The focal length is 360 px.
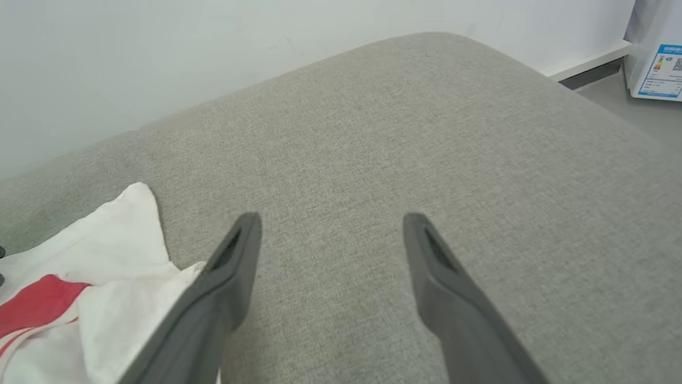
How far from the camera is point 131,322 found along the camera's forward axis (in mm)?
160

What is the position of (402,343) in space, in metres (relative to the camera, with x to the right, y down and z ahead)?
(0.029, 0.072, 0.169)

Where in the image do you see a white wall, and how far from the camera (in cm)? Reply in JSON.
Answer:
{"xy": [79, 31], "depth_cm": 44.7}

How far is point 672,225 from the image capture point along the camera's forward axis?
0.638 feet

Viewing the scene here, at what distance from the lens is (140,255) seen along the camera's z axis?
0.226 m

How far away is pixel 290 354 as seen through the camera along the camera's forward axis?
171 millimetres

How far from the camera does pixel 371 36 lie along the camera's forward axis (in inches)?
23.57

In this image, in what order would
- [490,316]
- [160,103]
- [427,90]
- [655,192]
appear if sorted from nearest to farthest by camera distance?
1. [490,316]
2. [655,192]
3. [427,90]
4. [160,103]

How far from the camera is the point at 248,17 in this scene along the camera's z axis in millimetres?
513

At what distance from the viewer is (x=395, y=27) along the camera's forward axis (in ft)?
1.984

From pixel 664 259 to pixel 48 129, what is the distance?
0.688 m

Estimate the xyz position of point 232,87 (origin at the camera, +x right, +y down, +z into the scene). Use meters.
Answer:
(-0.173, -0.166, 0.566)

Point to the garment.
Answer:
(42, 324)

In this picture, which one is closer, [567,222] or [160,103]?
[567,222]

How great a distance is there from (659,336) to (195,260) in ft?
0.790

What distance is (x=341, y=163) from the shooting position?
26.3 cm

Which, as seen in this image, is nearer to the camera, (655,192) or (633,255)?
(633,255)

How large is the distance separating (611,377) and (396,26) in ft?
1.902

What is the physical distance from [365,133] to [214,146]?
13.2cm
